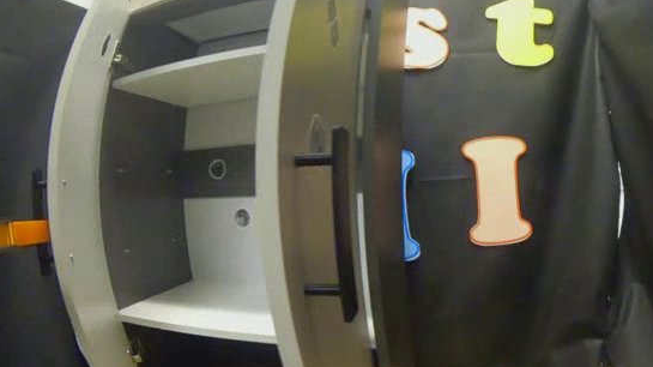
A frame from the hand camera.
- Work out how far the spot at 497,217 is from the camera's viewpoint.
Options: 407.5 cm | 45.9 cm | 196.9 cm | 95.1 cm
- 95.1 cm
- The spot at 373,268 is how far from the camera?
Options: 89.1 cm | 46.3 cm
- 46.3 cm
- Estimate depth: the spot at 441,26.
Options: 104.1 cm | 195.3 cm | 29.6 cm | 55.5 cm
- 104.1 cm
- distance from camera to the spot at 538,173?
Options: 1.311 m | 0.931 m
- 0.931 m
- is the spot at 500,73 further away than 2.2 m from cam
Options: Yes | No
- No
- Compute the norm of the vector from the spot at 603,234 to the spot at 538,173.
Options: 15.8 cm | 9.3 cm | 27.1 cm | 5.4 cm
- 27.1 cm
